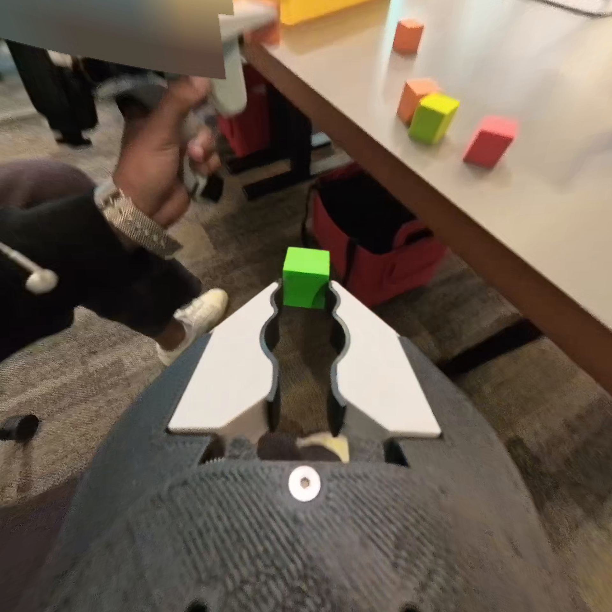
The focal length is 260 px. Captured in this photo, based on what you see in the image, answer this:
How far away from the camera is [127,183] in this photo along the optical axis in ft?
0.696

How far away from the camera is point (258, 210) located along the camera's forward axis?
1118 mm

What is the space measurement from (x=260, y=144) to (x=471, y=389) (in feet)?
4.428

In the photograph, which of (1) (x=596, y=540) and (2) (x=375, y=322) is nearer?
(2) (x=375, y=322)

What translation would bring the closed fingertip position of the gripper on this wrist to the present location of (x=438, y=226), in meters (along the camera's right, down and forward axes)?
(0.108, -0.051, 0.058)

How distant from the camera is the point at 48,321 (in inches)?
9.44

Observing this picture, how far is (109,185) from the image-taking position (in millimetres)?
216

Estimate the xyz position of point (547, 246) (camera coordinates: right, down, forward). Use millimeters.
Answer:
(161, -40, 172)

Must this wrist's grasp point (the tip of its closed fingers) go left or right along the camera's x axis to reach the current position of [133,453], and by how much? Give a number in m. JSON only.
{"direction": "left", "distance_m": 0.039}

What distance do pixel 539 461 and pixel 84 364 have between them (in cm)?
131.4

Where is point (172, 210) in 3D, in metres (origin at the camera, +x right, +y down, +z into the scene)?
(-0.127, -0.091, 0.243)

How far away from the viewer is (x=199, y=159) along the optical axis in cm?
22.9

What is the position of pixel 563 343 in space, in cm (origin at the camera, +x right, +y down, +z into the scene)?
(16.6, 2.4, 16.6)

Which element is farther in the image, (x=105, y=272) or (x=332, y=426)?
(x=105, y=272)

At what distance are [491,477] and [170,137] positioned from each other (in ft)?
0.891

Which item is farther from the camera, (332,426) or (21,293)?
(21,293)

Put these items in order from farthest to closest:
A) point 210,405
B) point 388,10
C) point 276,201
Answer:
point 276,201 → point 388,10 → point 210,405

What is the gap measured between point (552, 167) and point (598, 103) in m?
0.155

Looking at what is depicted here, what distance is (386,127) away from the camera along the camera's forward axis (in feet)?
0.787

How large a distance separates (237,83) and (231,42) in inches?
0.92

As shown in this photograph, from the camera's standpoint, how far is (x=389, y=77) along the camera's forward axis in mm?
293

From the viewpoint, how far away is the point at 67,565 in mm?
43

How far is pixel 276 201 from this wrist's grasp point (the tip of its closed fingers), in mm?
1101

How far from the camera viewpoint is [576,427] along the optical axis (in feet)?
2.382

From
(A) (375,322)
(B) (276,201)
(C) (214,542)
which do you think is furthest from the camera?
(B) (276,201)

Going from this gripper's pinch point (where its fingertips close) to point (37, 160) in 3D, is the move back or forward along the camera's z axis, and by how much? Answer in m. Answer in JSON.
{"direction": "forward", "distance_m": 0.165}

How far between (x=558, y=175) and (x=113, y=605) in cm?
32.8
